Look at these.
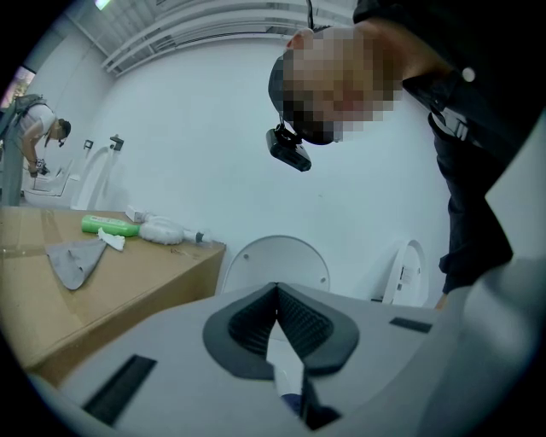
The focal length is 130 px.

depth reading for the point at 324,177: 62.0 cm
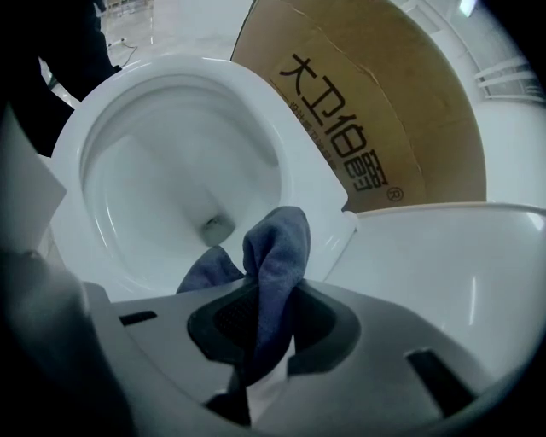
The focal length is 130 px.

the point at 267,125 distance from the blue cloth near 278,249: 16.8 cm
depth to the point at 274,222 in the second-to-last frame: 61.9 cm
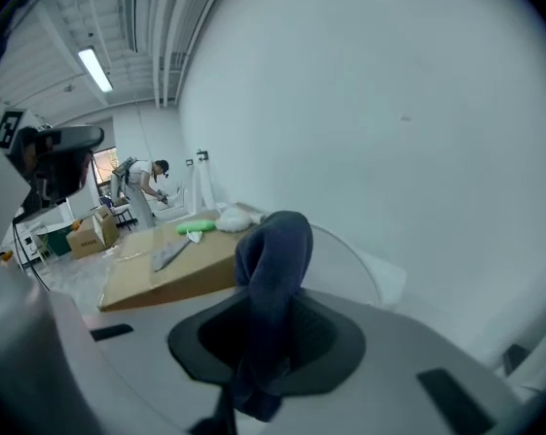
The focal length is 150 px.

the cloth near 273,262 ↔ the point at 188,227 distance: 71.1 cm
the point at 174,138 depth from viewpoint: 258.0 cm
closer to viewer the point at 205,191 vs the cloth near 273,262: the cloth near 273,262
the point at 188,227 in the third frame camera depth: 66.9 cm
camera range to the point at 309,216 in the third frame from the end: 62.1 cm
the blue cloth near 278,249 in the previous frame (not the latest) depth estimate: 9.9 cm
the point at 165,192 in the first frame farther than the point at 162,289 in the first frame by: 41.5 cm
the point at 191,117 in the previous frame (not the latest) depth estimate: 20.2 cm
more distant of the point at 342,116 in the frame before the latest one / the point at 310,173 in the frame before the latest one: the point at 342,116 in the frame before the latest one
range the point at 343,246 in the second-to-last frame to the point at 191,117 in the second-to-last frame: 36.6 cm
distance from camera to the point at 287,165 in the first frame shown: 61.9 cm
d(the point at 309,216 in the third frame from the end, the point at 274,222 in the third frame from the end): 17.6 cm
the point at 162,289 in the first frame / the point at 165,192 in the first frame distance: 64.6 cm
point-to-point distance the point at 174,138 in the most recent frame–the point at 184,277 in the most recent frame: 344.4 cm
